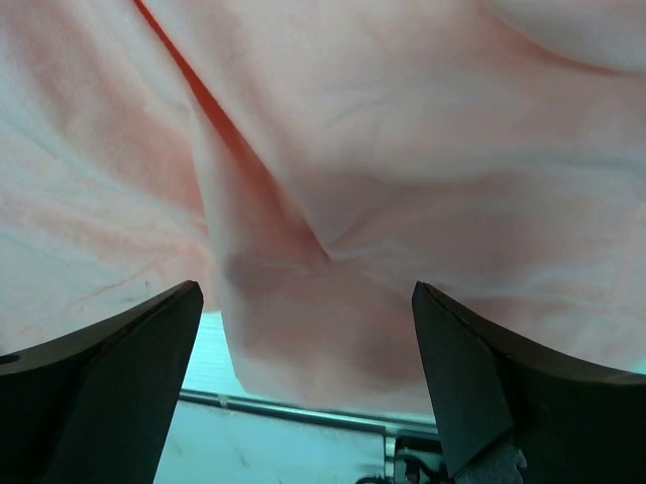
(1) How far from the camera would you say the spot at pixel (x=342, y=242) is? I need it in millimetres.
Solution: around 194 mm
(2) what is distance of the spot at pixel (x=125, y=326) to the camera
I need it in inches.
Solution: around 3.9 in
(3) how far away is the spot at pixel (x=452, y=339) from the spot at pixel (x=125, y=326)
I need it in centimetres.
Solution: around 8.5 cm
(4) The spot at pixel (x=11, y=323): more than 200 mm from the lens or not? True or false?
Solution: true
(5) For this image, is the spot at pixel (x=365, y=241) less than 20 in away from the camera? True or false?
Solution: true
